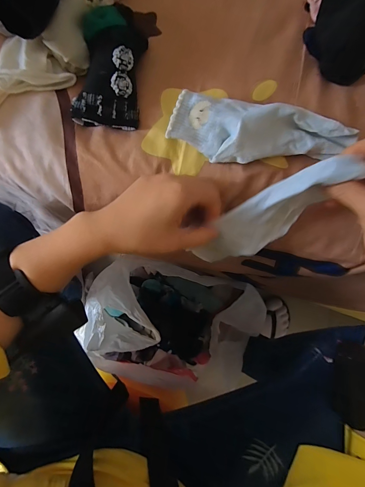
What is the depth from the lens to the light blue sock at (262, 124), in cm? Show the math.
Edge pixels: (168, 121), (350, 145)
Actual size across the line of sight ≈ 19.7 cm
Size in pixels = √((350 − 168)² + (145 − 121)²) = 184 px
Focal length ≈ 270 px
Distance = focal length × actual size ÷ size in pixels = 270 × 19.7 ÷ 184 = 28.9 cm
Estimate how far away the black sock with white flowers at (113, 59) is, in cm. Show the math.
Edge pixels: (120, 4), (104, 126)
Actual size across the line of sight ≈ 13.7 cm
Size in pixels = √((120 − 104)² + (126 − 4)²) = 123 px
Distance = focal length × actual size ÷ size in pixels = 270 × 13.7 ÷ 123 = 30.1 cm
